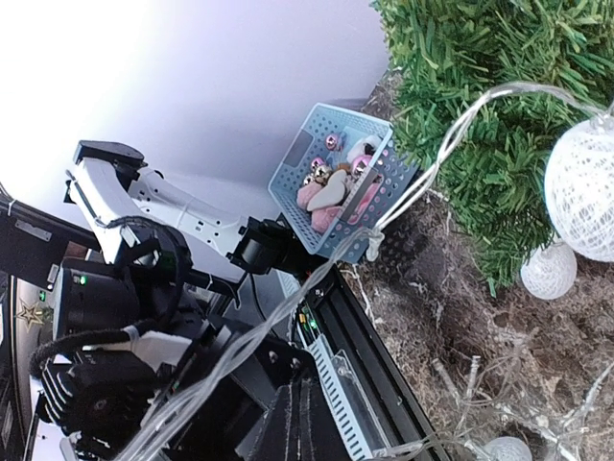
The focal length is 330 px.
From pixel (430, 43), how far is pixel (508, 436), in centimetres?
31.3 cm

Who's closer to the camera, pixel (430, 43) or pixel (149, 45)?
pixel (430, 43)

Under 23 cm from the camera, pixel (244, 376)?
yes

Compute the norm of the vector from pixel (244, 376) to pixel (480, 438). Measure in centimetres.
25.1 cm

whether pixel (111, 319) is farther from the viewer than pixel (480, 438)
no

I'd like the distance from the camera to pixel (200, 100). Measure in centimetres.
60.7 cm

